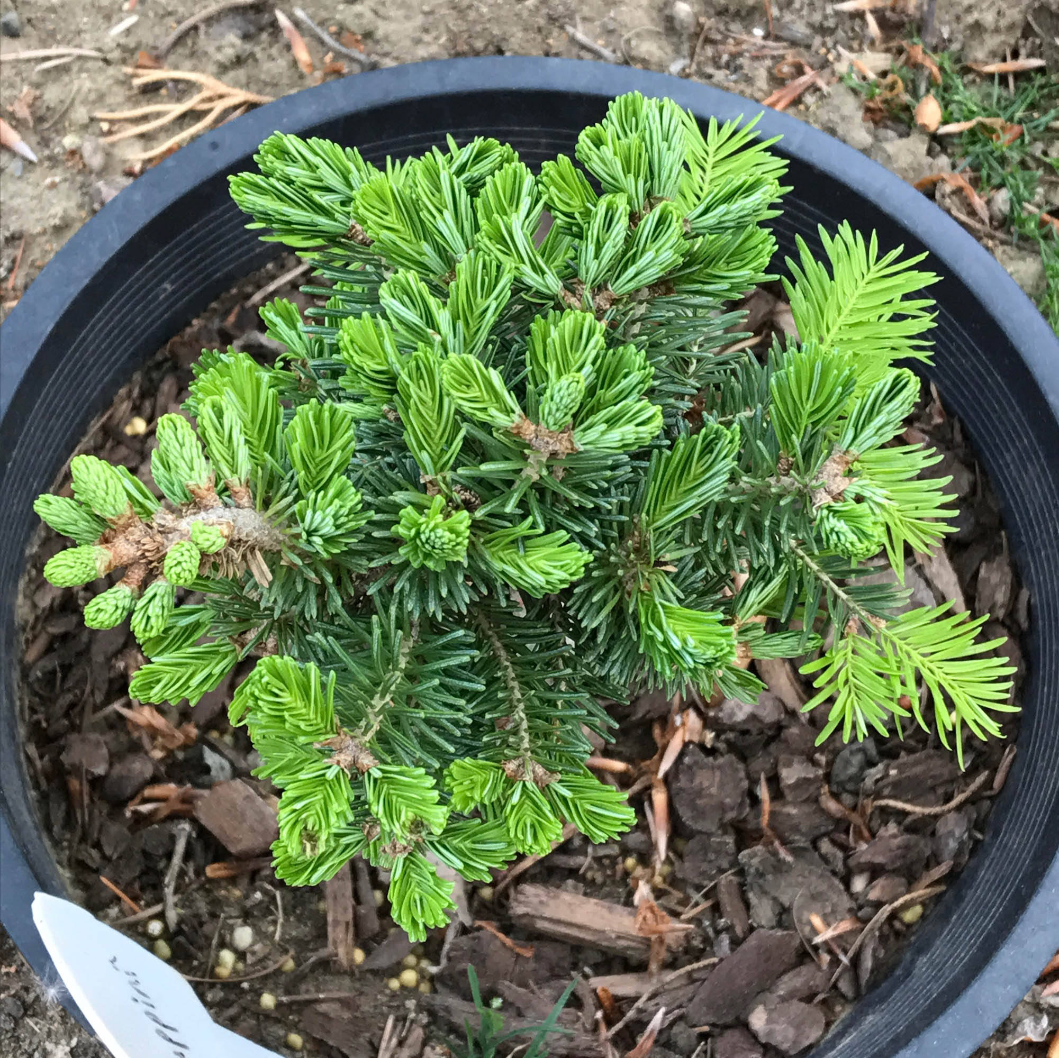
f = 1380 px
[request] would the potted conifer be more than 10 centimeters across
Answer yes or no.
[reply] yes
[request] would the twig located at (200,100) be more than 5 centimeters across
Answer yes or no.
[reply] no
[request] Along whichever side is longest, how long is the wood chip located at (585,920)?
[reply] close to 4.6 centimeters
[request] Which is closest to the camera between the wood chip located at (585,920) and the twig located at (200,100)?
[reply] Pretty sure it's the wood chip.
